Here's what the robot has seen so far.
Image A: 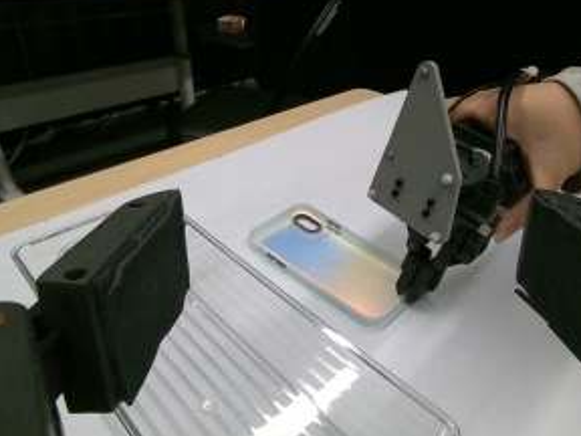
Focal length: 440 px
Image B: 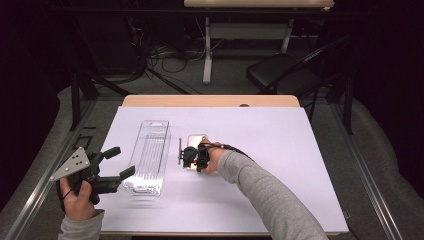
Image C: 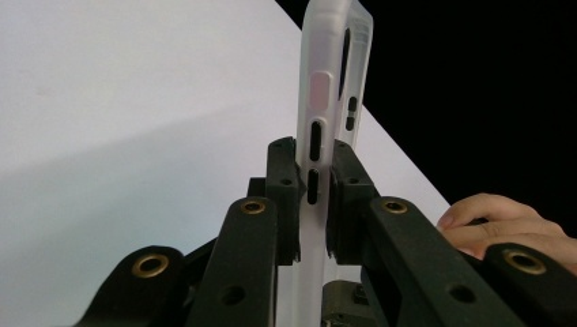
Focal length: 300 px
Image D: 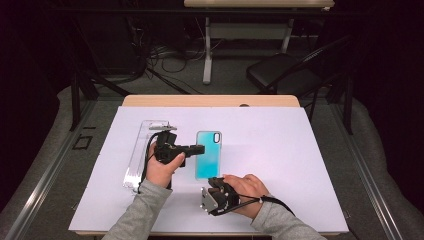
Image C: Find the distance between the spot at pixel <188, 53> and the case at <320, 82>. 0.281 m
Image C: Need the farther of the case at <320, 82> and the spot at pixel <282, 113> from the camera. the spot at pixel <282, 113>
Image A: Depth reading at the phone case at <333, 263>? 0.381 m
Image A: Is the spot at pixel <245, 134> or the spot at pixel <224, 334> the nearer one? the spot at pixel <224, 334>
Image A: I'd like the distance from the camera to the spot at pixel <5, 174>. 1.577 m
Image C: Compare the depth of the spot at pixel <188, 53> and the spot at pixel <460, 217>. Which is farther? the spot at pixel <188, 53>
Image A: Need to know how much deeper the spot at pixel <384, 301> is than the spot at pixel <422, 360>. 0.046 m
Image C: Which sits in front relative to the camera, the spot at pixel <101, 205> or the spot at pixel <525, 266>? the spot at pixel <525, 266>
